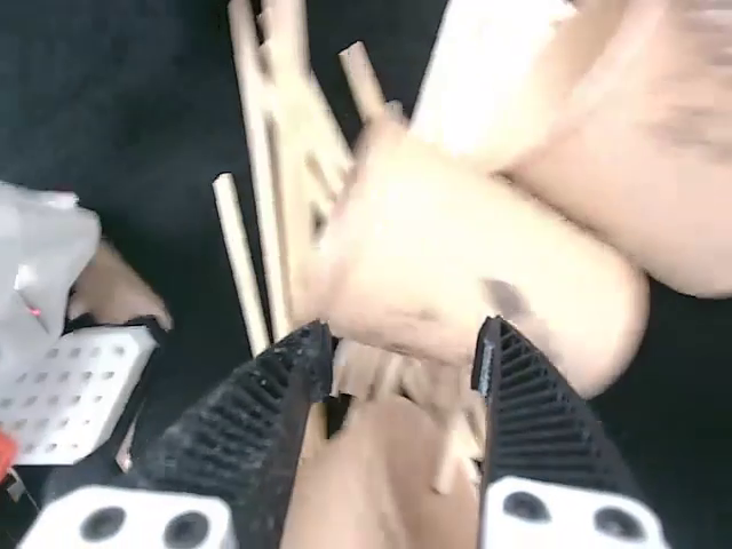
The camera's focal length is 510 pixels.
How far off is the tipped paper cup at (480, 257) from whoever took this picture (cm)? Tell me briefly.
=> About 13.2 cm from the camera.
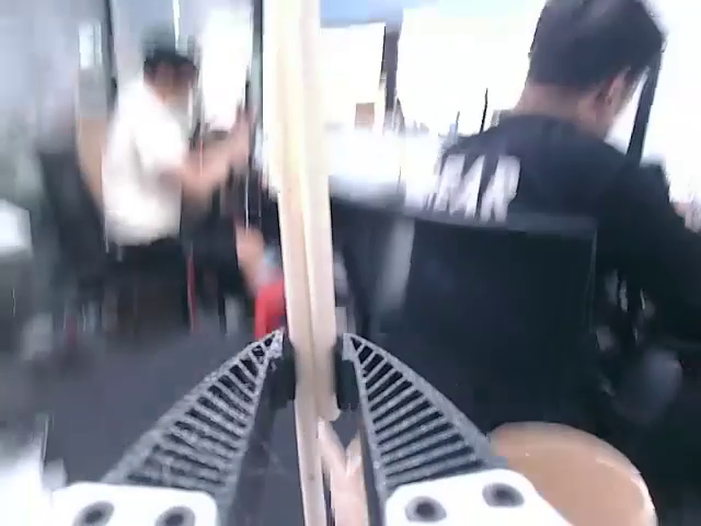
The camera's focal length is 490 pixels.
How far off is the held chopsticks at (297, 219) from whoever took this picture (cm)? Tell me briefly.
=> About 12.3 cm from the camera.
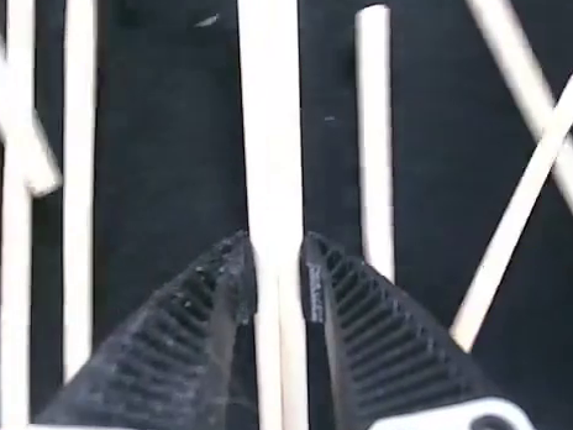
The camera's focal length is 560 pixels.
How far off is the loose sticks at (374, 137) from whoever took this picture (cm)? Tell me briefly.
=> About 15.5 cm from the camera.
